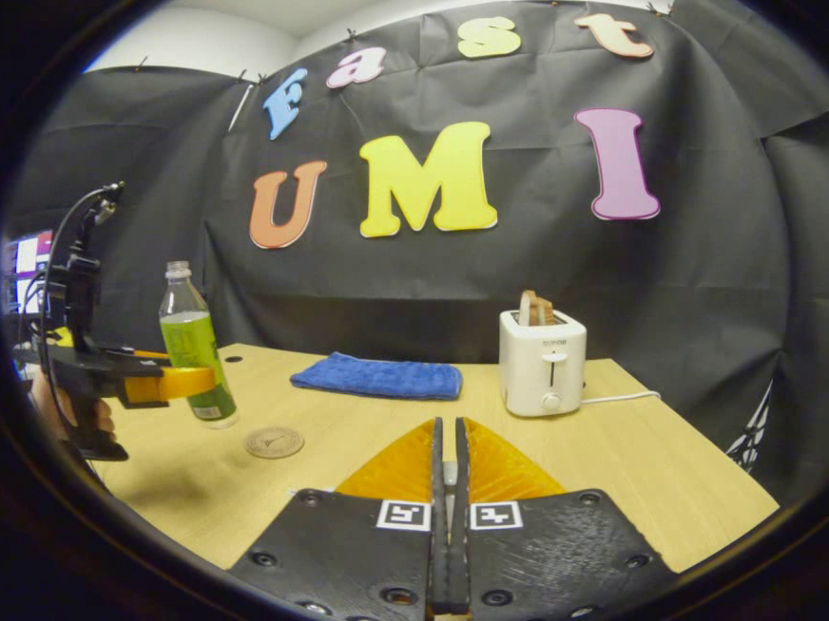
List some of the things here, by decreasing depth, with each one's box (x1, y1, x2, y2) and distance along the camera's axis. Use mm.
- blue letter: [263, 68, 307, 140]; 812 mm
- orange letter: [249, 161, 326, 249]; 797 mm
- yellow letter: [359, 122, 497, 237]; 650 mm
- blue towel: [291, 352, 462, 400]; 588 mm
- purple letter: [575, 108, 660, 219]; 520 mm
- white toaster: [499, 310, 587, 417]; 415 mm

